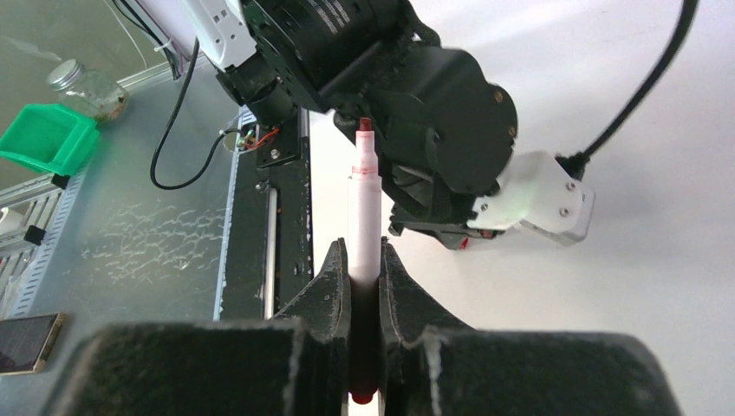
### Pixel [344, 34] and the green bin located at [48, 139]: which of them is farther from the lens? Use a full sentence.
As for pixel [344, 34] and the green bin located at [48, 139], the farther away is the green bin located at [48, 139].

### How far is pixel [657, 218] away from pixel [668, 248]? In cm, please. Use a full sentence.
Measured point to point, pixel [657, 218] and pixel [668, 248] are 3.1 centimetres apart.

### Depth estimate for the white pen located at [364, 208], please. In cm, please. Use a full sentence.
Along the camera's viewing axis, the white pen located at [364, 208] is 9.8 centimetres out.

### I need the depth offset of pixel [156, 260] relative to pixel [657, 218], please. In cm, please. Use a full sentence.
From the viewpoint, pixel [156, 260] is farther than pixel [657, 218] by approximately 17.2 centimetres.

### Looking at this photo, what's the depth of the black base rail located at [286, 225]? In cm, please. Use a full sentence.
The distance from the camera to the black base rail located at [286, 225] comes out to 48.8 centimetres.

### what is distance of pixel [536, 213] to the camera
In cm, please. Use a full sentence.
Along the camera's viewing axis, pixel [536, 213] is 23.6 centimetres out.

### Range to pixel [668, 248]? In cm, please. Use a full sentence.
Pixel [668, 248] lies at roughly 33.7 centimetres from the camera.

